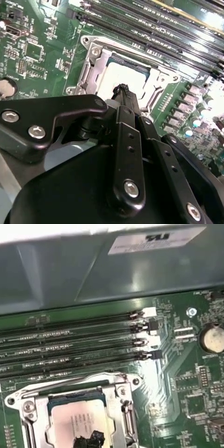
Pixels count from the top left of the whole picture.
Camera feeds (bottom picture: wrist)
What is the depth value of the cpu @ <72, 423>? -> 18.8 cm
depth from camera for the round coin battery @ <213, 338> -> 21.9 cm
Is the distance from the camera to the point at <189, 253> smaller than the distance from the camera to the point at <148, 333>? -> yes
